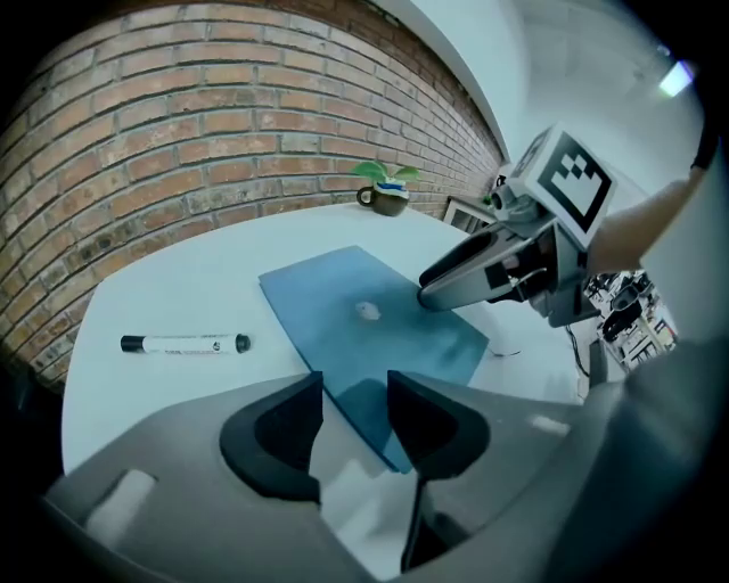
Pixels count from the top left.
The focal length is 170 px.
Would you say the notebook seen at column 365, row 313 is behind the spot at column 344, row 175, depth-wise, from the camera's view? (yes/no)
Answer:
no
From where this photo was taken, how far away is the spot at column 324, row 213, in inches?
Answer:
approximately 15.0 in
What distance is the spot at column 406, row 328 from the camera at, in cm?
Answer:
approximately 15.3 cm
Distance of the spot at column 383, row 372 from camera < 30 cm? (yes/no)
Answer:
yes
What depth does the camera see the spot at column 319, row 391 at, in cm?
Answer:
approximately 8.7 cm
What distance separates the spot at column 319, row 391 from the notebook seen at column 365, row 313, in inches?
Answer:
approximately 3.4 in
